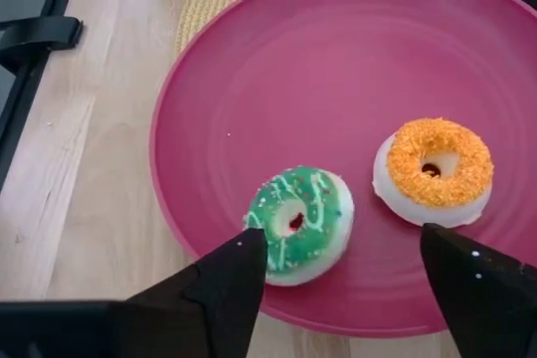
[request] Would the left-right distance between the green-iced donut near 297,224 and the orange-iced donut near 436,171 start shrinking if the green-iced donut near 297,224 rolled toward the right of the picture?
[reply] yes
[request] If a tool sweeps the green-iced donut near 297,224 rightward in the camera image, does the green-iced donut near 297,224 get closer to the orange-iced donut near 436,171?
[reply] yes
